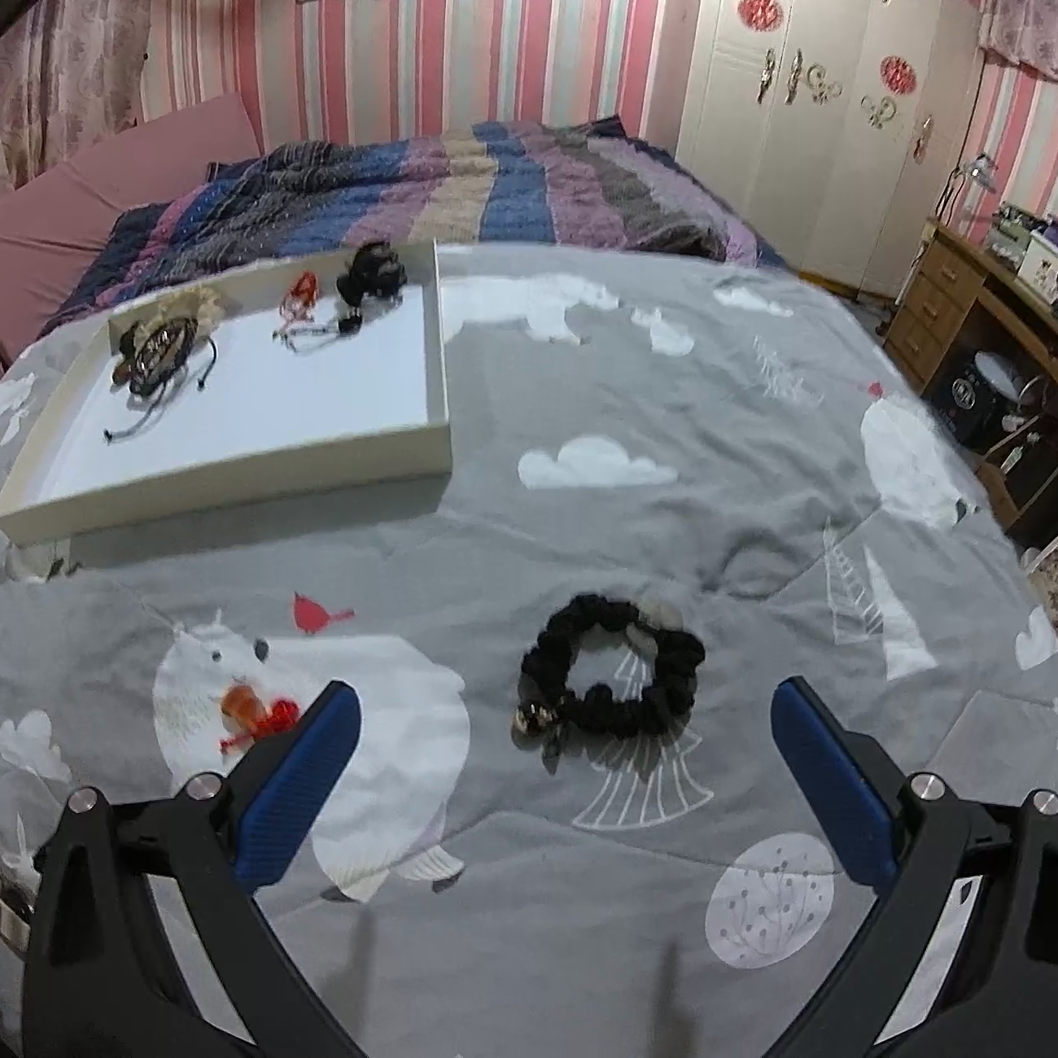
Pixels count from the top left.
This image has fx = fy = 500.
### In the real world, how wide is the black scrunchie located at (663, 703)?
6.7cm

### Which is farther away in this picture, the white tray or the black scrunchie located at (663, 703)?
the white tray

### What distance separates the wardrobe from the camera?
173.8cm

